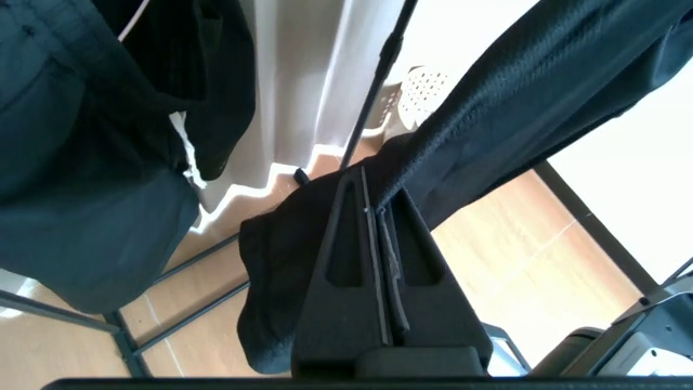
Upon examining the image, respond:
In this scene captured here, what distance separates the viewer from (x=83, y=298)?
0.385 meters

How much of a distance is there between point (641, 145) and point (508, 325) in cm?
85.7

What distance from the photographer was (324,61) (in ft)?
2.958

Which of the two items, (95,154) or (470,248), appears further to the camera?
(470,248)

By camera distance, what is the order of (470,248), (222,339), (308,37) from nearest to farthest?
(308,37) < (222,339) < (470,248)

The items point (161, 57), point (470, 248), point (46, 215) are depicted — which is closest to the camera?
point (46, 215)

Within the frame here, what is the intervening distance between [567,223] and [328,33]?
145.2 centimetres

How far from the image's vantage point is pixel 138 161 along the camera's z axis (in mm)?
318

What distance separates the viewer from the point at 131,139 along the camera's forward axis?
31.8 centimetres

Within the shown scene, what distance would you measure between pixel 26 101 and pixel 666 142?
1728 mm

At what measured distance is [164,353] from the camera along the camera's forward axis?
108.5cm

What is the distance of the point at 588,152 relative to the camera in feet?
4.947

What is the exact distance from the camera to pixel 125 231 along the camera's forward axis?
1.234 feet

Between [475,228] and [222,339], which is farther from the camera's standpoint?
[475,228]

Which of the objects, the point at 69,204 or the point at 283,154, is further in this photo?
the point at 283,154

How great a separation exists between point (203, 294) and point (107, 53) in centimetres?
108.0

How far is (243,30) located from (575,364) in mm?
647

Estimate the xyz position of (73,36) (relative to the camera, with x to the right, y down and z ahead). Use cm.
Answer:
(-17.2, -10.1, 22.2)

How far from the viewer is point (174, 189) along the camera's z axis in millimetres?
447

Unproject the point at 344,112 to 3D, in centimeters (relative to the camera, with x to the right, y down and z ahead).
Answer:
(0.5, -29.7, 125.7)

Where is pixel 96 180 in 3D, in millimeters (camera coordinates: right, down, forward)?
(-198, -12, 280)

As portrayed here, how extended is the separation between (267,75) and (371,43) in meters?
0.318

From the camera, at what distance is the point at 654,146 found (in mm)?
1296
